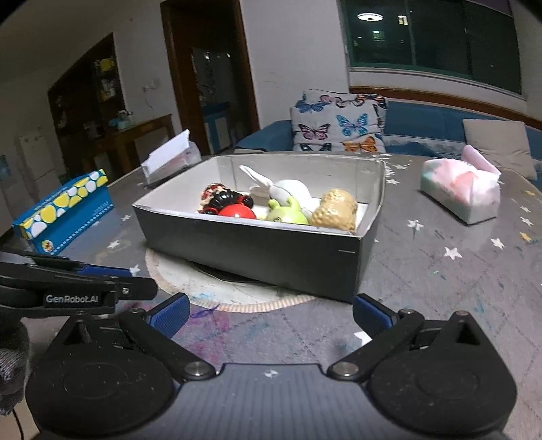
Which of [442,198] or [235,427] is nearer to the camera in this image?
[235,427]

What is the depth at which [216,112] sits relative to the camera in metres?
3.131

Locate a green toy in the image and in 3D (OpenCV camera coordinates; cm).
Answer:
(286, 212), at (1.5, -2.2, 24.5)

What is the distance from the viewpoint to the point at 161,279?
10.70 inches

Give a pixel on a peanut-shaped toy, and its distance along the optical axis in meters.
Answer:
[335, 210], 0.231 meters

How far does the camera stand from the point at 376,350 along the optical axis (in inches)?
2.52

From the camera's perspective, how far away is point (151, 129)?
2.093m

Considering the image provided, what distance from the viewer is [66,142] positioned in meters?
2.961

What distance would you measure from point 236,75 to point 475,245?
398.7 centimetres

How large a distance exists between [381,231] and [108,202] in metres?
0.542

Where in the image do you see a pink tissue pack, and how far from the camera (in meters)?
(464, 190), 0.261 meters

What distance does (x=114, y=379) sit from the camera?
0.044 metres

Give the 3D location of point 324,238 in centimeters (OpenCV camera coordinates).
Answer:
(3.9, 0.3, 18.2)

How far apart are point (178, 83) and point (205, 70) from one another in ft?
4.775

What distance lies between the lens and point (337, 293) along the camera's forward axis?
20.7 centimetres

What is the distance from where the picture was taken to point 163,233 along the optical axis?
0.921 feet

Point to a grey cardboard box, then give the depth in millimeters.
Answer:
(257, 250), 220 millimeters

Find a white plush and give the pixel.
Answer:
(288,190)

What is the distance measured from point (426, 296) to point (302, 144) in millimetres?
1524

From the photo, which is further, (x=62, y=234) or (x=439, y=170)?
(x=62, y=234)

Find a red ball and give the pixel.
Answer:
(237,212)

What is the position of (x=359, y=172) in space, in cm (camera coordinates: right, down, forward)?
(12.1, -8.4, 32.2)

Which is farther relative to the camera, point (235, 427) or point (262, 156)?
point (262, 156)
